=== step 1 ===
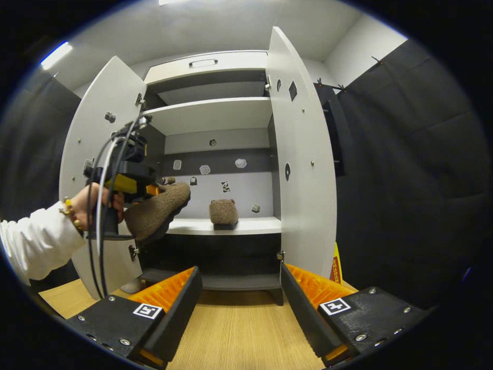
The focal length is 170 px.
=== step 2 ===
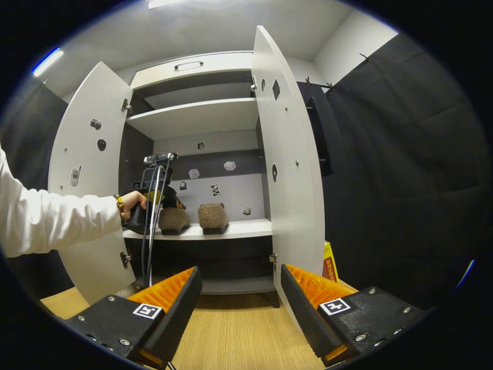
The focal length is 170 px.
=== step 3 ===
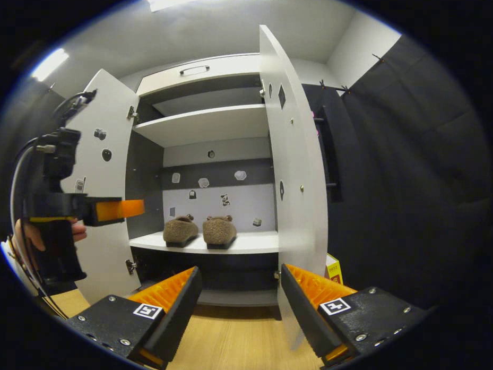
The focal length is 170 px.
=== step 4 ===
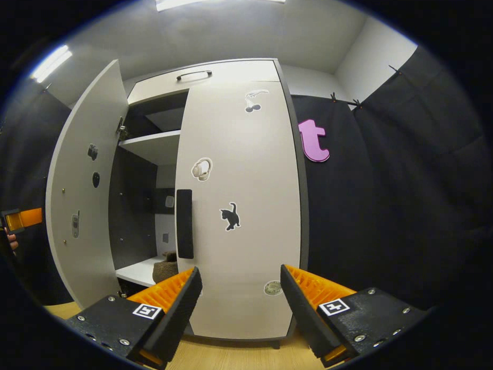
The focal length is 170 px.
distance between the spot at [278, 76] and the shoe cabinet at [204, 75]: 21.8 centimeters
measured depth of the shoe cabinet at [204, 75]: 39.9 centimeters
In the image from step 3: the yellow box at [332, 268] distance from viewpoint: 39.7 centimeters
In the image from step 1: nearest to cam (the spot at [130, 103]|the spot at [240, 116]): the spot at [130, 103]
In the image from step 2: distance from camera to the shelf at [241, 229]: 46.6 centimeters
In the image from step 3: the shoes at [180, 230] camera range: 42.5 centimeters
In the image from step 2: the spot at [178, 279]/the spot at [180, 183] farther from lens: the spot at [180, 183]
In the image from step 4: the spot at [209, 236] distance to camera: 29.4 centimeters
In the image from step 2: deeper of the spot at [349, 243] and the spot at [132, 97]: the spot at [349, 243]
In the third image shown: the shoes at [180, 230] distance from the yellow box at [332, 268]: 46.4 centimeters
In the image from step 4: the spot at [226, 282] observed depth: 27.4 centimeters
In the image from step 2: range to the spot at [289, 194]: 26.6 centimeters
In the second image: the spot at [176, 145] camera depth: 72.2 centimeters
